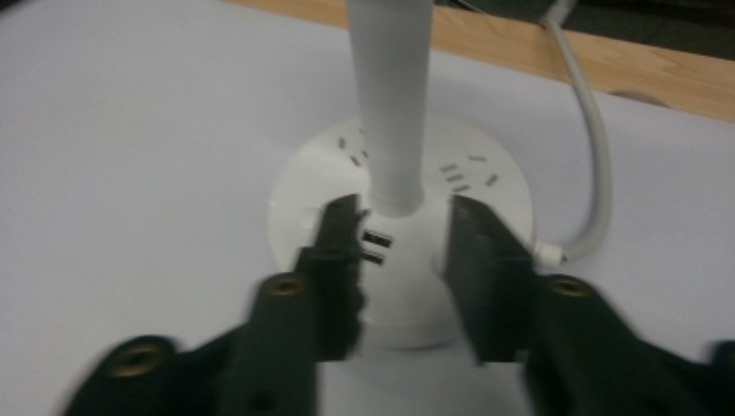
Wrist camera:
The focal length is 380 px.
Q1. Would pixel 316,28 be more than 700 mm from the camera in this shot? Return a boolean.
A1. False

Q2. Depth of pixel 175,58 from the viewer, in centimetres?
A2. 29.9 cm.

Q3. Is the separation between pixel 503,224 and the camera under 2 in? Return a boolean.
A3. False

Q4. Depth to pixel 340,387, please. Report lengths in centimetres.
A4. 15.0 cm.

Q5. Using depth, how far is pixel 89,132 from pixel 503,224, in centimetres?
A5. 28.1 cm.

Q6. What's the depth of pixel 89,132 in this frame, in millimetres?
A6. 254 mm.

